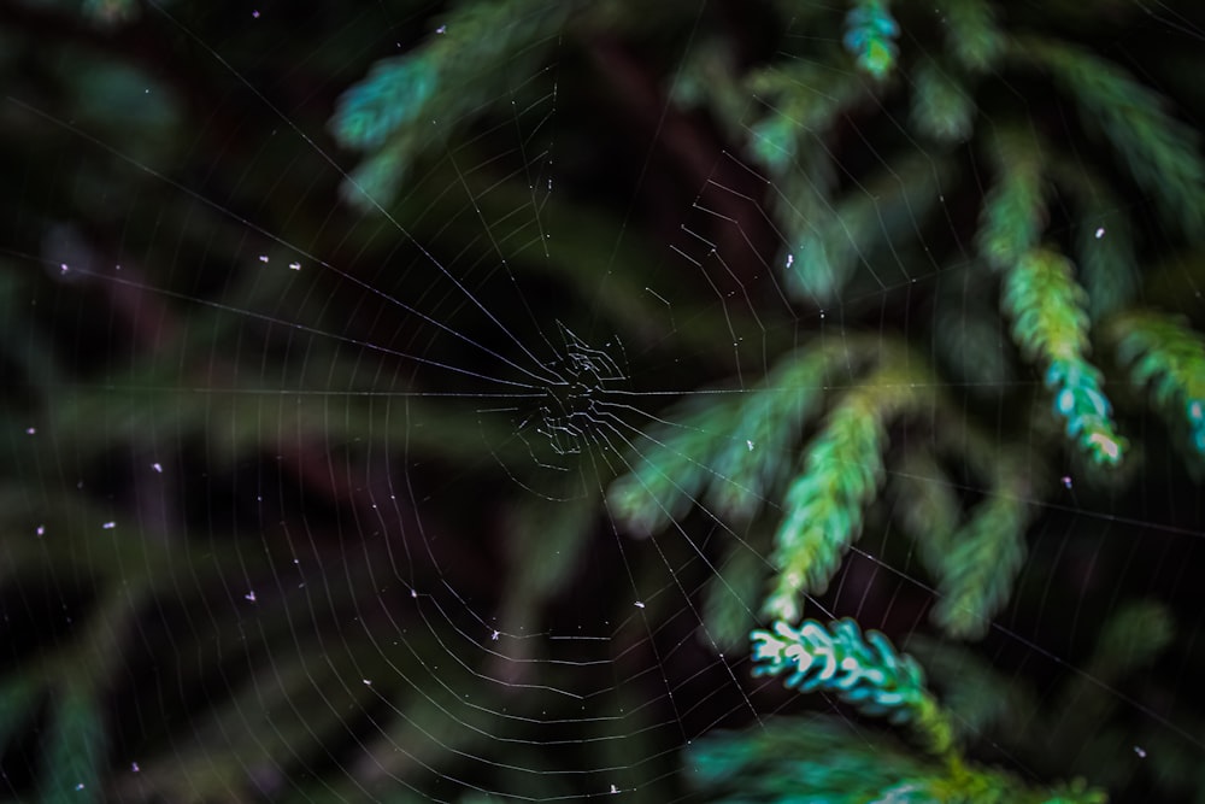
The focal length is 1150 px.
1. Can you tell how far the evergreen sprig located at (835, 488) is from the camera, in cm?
It's about 29.1 cm away.
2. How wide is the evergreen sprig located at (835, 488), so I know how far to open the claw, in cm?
My estimate is 1.8 cm.
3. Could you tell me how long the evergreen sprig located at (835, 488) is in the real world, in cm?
Roughly 7.0 cm at its longest.
